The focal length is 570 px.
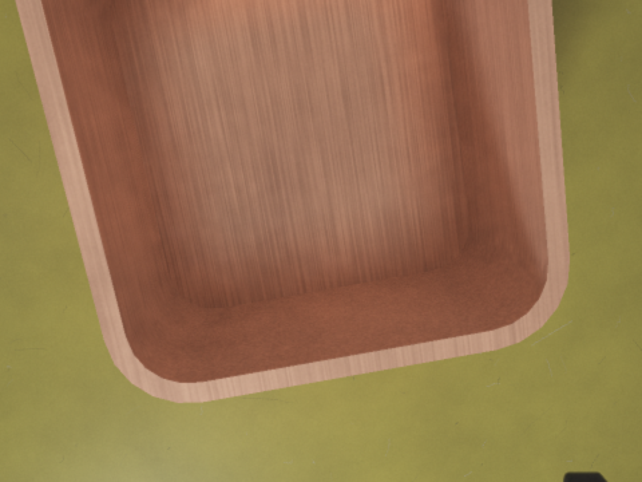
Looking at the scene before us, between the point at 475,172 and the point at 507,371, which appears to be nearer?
the point at 475,172

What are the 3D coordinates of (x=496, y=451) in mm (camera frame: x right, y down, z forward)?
(100, 120, 326)

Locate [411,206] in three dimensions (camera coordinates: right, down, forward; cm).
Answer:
(4.6, -1.7, 28.9)

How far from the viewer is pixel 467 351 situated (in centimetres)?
21.5

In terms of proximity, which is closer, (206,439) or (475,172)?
(475,172)

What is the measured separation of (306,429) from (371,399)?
3.9cm

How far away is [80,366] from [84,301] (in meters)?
0.036

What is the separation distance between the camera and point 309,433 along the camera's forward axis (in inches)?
12.38

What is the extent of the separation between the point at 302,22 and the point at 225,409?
0.669 ft

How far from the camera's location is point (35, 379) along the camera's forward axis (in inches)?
11.63

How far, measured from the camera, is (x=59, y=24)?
191 millimetres

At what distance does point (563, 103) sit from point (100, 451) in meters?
0.305

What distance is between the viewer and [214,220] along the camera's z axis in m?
0.283

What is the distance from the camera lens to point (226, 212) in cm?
28.2

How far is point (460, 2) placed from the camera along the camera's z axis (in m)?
0.250

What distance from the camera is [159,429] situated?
0.307 m

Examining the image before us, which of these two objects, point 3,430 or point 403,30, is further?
point 3,430
